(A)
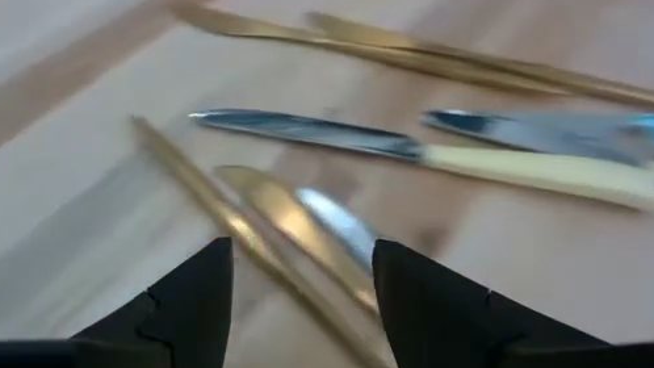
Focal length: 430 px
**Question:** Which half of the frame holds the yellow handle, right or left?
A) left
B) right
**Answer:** B

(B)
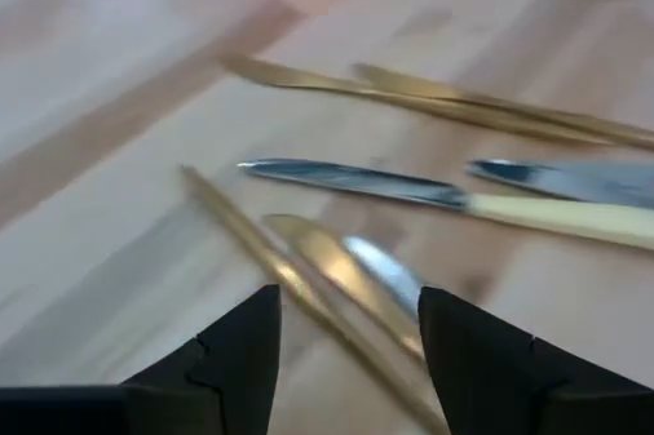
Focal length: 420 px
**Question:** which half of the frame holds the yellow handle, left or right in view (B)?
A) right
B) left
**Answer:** A

